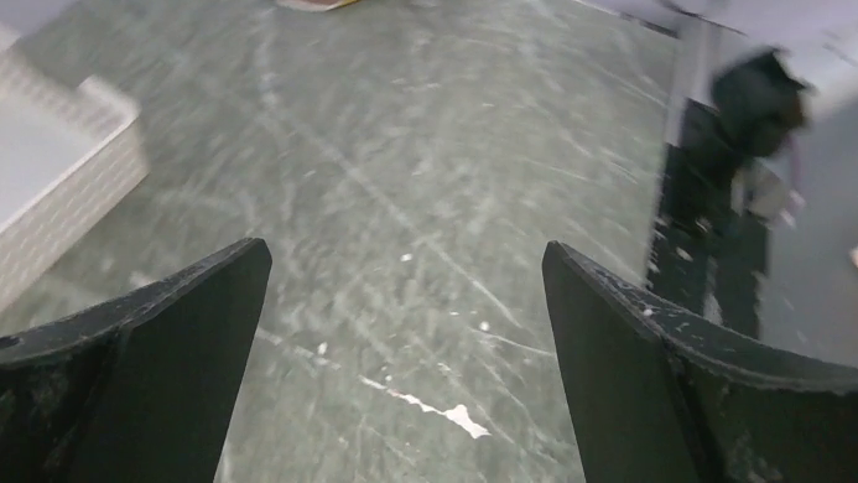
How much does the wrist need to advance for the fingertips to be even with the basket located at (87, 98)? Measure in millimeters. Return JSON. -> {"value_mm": 271}
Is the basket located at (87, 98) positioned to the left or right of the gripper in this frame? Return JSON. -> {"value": "left"}
